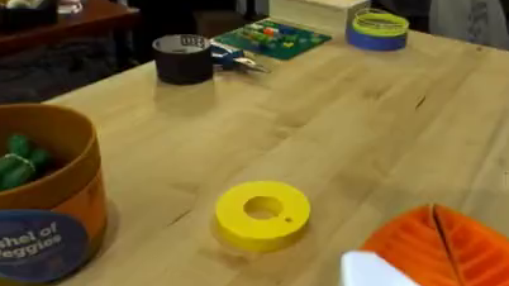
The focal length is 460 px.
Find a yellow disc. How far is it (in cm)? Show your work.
Pixel: (263, 208)
Edge pixels: (217, 216), (308, 216)
Size in the image = 308 − 217 = 91 px
Physical size ≈ 8.3 cm
Distance from the camera = focal length × physical size / size in the image = 460 × 8.3 / 91 = 42.0 cm
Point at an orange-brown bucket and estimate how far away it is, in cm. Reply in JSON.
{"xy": [18, 236], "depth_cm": 31.6}
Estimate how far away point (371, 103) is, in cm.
67.2
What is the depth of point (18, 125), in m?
0.399
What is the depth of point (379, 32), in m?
0.860
